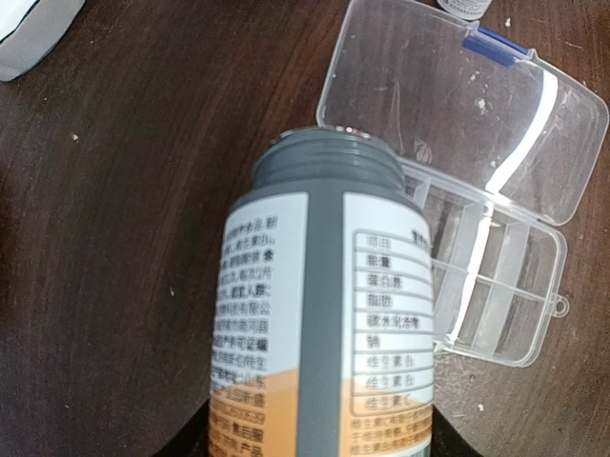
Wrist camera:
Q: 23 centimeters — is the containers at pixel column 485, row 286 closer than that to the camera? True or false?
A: True
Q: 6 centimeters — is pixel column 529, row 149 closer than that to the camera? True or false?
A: False
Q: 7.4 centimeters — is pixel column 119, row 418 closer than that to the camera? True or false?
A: False
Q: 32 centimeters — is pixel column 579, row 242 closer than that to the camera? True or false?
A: True
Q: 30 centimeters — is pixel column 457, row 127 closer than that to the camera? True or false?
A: True
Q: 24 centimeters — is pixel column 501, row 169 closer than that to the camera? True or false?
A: True
